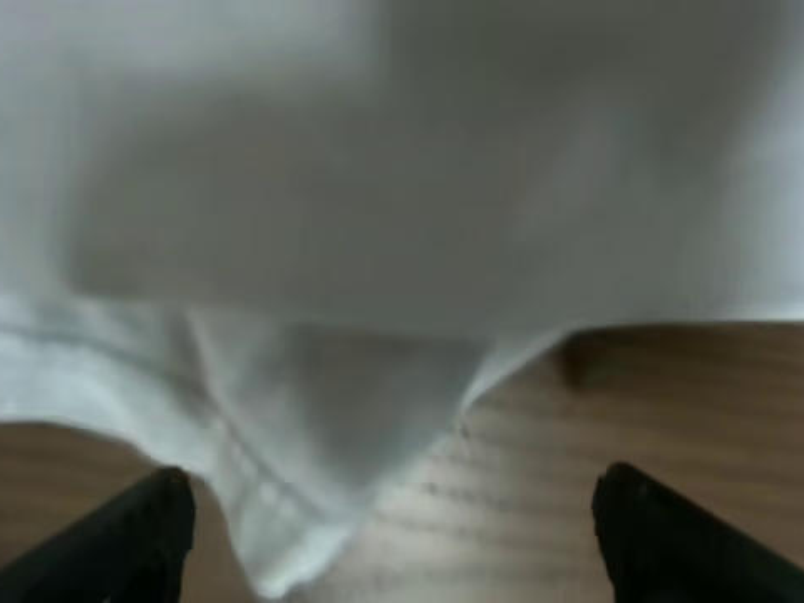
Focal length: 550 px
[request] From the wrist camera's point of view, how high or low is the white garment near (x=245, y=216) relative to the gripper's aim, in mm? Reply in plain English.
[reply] Offset is 43 millimeters up.
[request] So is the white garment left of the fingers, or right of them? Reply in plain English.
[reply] Going by the photo, left.
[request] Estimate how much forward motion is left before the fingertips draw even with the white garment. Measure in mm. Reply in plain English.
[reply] 24 millimeters along the approach axis.
